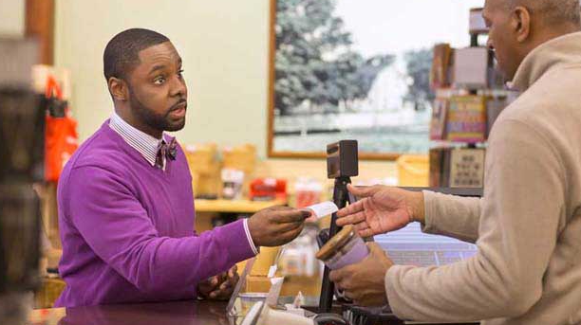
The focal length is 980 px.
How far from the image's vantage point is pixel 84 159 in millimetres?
2804

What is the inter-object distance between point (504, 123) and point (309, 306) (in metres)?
1.16

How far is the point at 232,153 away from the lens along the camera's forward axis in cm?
838

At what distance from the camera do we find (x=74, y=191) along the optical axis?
2774 millimetres

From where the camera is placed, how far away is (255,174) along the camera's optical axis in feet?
28.3

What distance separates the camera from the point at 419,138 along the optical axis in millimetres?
8596

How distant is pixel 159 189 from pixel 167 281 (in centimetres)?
35

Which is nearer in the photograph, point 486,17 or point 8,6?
point 8,6

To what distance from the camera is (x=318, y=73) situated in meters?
8.70

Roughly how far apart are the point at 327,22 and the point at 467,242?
6129 millimetres

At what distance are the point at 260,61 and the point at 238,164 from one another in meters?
0.98

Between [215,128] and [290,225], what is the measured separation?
6.12 m

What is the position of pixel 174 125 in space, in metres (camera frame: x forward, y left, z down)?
(3.01, 0.35, -0.11)

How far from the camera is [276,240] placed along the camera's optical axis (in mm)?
2606

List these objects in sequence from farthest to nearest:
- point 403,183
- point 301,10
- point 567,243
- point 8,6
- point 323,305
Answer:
point 301,10 > point 403,183 > point 323,305 > point 567,243 > point 8,6

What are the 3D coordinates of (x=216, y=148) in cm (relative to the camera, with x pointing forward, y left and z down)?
(851, 64, -12)

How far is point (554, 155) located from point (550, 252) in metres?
0.19

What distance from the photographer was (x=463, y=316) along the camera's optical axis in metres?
2.01

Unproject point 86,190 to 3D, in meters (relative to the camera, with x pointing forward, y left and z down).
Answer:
(2.74, 0.57, 0.08)

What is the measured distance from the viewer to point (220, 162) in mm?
8427

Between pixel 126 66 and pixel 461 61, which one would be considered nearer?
pixel 126 66

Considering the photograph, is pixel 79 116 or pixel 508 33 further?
pixel 79 116

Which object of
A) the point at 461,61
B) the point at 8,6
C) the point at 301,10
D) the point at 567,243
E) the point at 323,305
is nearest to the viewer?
the point at 8,6
